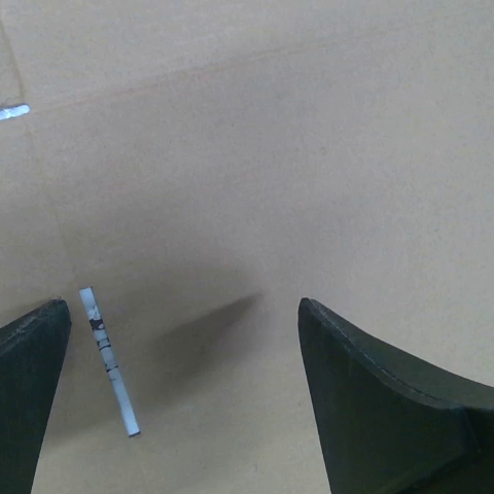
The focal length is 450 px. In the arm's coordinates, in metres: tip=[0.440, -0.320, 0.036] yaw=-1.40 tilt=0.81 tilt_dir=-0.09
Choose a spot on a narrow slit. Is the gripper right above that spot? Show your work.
Narrow slit: at (107, 359)
Spot straight below the gripper: (172, 300)
Error right in the image ≈ -0.024 m
Error up in the image ≈ -0.020 m
Image right, in the arm's axes = (cos(yaw), sin(yaw)) = (cos(-1.40), sin(-1.40)) = (0.170, -0.985)
Image up, in the arm's axes = (-sin(yaw), cos(yaw)) = (0.985, 0.170)
Move = error right * image right + error up * image up = -0.024 * (0.170, -0.985) + (-0.020) * (0.985, 0.170) = (-0.024, 0.020) m
New position = tip + move = (0.440, -0.320) + (-0.024, 0.020) = (0.416, -0.300) m
Distance to move = sqrt((-0.024)^2 + 0.020^2) = 0.031 m
Lined up (within 0.02 m)? 0.031 >= 0.02, so no
